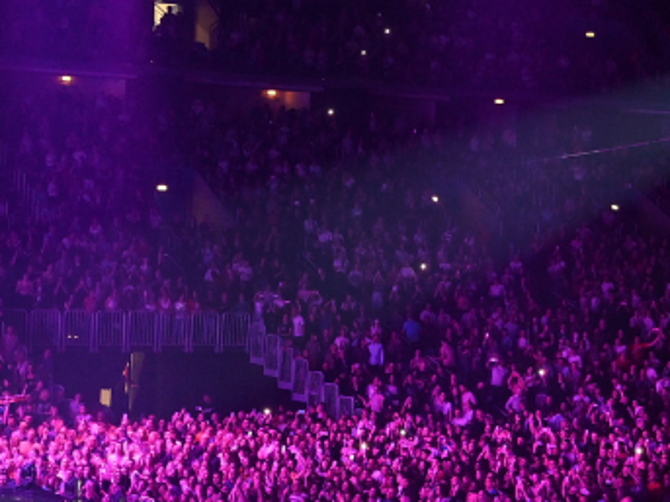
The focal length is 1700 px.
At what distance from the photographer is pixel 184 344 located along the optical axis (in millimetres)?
24318

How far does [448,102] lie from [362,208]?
14.9 feet

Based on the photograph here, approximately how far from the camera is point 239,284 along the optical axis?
2552 centimetres

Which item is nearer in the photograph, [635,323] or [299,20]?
[635,323]

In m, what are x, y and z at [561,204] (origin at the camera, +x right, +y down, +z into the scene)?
(3.91, -0.79, 30.47)

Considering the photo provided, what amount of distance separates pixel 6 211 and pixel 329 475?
1080cm

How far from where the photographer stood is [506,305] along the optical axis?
26.0 m

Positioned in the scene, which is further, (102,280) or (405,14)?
(405,14)

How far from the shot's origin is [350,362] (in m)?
24.0

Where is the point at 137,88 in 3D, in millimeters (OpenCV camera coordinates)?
(-3512, -2875, 30297)

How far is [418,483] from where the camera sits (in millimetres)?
16271

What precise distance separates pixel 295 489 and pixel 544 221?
1472 centimetres

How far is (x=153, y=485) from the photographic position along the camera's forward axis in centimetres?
1671

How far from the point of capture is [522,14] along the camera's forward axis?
32694 millimetres

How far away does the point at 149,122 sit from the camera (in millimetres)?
28724

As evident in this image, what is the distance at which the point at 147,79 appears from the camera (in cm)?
2961

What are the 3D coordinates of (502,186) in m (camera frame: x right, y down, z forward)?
(2.90, -1.10, 30.47)

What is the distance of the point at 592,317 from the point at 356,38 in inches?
294

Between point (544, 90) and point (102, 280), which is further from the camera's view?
point (544, 90)

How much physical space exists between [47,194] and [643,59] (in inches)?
487

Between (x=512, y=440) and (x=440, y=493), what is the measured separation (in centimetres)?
352
